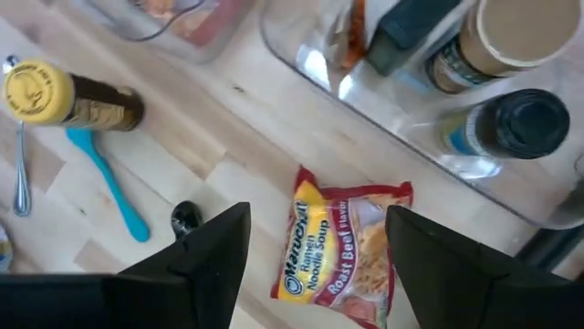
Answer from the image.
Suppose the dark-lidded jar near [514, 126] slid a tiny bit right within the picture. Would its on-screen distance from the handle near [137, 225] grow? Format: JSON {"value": "yes"}
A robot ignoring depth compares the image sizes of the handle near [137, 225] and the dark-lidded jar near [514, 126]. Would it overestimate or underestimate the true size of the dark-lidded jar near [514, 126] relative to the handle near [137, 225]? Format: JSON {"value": "overestimate"}
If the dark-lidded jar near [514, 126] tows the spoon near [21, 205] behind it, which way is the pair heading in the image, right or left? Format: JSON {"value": "right"}
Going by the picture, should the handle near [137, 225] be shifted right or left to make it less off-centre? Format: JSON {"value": "right"}
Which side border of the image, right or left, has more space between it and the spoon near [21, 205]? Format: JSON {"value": "right"}
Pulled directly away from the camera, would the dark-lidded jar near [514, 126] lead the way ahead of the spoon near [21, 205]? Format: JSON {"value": "no"}
